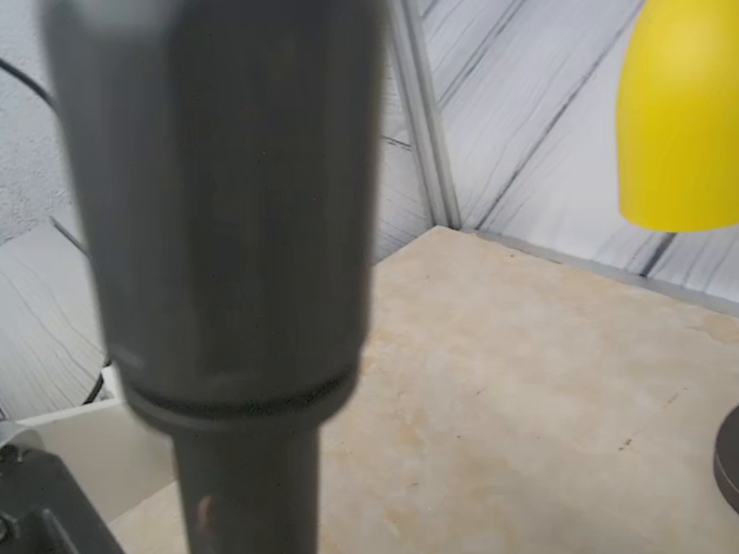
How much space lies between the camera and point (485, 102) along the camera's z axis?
0.684 meters

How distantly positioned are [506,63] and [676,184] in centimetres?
37.3

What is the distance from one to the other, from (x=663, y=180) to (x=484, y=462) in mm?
227

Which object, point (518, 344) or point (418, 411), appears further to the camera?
point (518, 344)

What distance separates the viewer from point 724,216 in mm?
296

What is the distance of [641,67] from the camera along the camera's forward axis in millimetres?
299

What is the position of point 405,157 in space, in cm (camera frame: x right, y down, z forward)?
(4.1, -13.1, 77.5)

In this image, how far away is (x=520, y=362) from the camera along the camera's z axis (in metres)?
0.526

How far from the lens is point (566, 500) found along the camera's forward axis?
1.291 ft

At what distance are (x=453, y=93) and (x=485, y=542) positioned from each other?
1.606 ft

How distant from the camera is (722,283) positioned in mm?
542

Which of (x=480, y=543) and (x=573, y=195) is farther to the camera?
(x=573, y=195)

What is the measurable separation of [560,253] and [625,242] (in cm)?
7.8

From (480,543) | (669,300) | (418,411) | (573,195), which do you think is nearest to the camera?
(480,543)

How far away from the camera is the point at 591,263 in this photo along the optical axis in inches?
25.20

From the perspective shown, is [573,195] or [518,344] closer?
[518,344]

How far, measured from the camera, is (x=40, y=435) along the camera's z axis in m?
0.169

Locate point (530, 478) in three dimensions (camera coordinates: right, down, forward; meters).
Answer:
(0.115, 0.138, 0.416)

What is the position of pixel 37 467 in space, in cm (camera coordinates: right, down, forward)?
(-8.9, 4.8, 14.4)

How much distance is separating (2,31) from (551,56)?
48.6 cm

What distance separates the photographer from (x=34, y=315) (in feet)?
1.840

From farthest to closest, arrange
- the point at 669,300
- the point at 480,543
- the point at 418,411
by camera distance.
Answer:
the point at 669,300 → the point at 418,411 → the point at 480,543

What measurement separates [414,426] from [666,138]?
0.281 m
